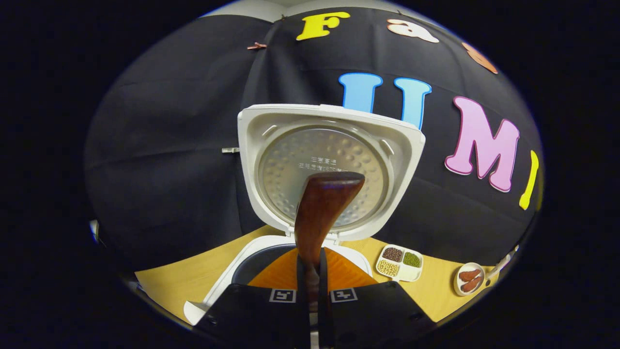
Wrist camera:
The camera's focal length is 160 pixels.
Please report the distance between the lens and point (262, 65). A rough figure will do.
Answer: 49 centimetres
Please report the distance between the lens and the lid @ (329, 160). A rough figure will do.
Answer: 18 centimetres
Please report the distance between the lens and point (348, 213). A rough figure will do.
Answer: 22 centimetres
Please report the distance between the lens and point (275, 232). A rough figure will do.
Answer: 50 centimetres
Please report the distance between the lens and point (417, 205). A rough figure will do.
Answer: 45 centimetres
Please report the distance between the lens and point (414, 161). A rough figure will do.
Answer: 15 centimetres
